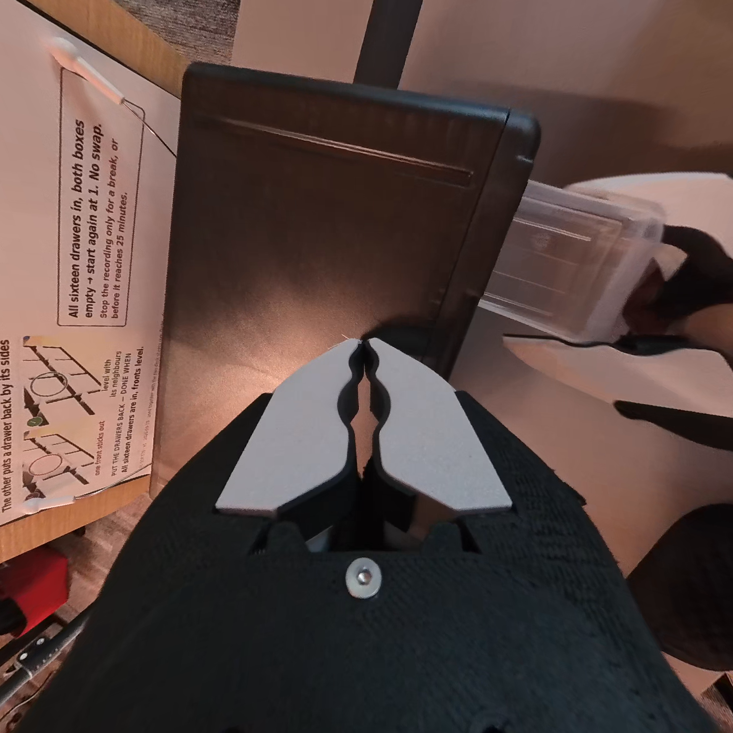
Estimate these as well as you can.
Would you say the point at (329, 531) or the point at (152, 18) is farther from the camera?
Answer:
Comparing the point at (329, 531) with the point at (152, 18), the object at greater depth is the point at (152, 18).
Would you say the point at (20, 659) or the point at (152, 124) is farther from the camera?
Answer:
Comparing the point at (20, 659) with the point at (152, 124), the object at greater depth is the point at (20, 659).
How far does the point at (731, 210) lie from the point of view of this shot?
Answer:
As far as I can tell, the point at (731, 210) is 120 mm from the camera.
